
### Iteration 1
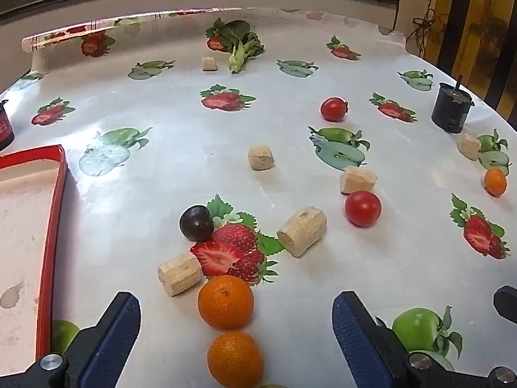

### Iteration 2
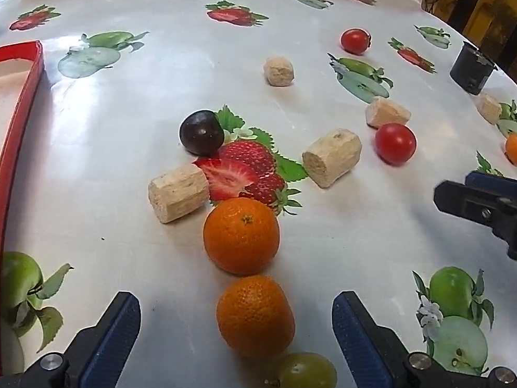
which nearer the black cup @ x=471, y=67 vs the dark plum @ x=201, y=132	the dark plum

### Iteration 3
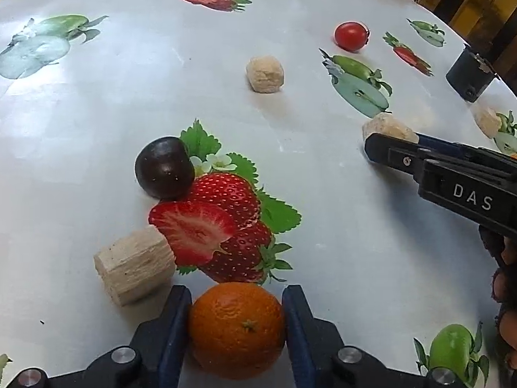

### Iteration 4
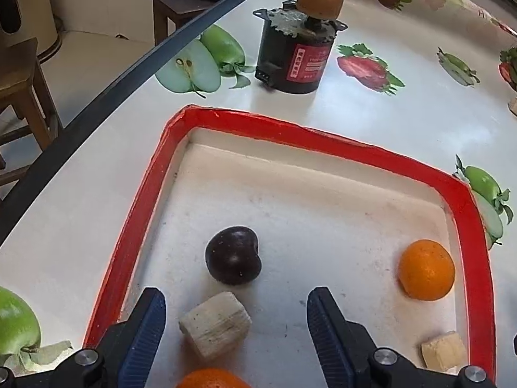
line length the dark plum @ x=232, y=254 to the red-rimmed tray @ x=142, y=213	4.8 cm
